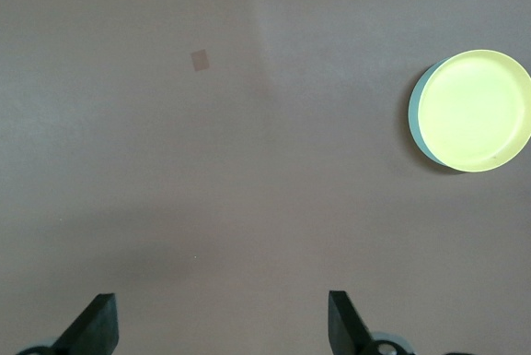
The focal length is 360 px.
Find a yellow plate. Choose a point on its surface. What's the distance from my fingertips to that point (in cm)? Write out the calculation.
Where the fingertips would meet: at (224, 298), depth: about 16.4 cm
Yellow plate: at (478, 106), depth: about 56.2 cm
Ahead = object depth - fingertip depth = 56.2 - 16.4 = 39.8 cm
Right of the fingertips: about 37.8 cm
Down from the fingertips: about -15.3 cm
Straight-line distance = sqrt(ahead^2 + right^2 + down^2) = sqrt(39.8^2 + 37.8^2 + (-15.3)^2) = 57.0 cm
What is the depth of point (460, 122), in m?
0.565
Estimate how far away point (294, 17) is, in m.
0.552
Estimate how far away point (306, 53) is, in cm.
55.9
